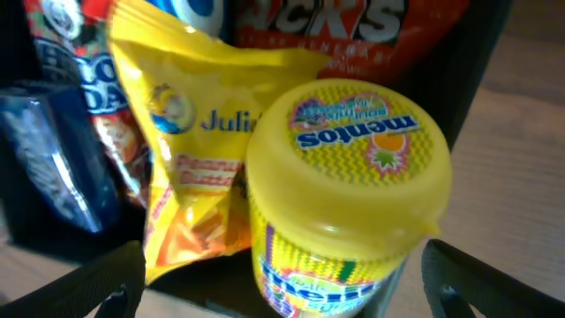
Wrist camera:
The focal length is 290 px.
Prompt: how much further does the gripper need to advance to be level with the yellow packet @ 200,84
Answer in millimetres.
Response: 9 millimetres

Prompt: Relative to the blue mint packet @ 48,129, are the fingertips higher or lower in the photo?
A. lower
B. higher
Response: A

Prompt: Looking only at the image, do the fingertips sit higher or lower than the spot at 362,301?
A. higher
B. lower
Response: A

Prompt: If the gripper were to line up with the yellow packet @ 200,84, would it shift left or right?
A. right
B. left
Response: B

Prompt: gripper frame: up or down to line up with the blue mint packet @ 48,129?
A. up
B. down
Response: A

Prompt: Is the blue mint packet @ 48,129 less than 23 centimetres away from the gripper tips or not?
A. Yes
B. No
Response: A

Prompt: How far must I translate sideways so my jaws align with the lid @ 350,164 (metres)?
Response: 0.017 metres right

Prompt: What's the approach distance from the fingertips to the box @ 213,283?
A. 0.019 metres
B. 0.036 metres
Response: B

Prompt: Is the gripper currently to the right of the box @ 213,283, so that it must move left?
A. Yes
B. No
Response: A

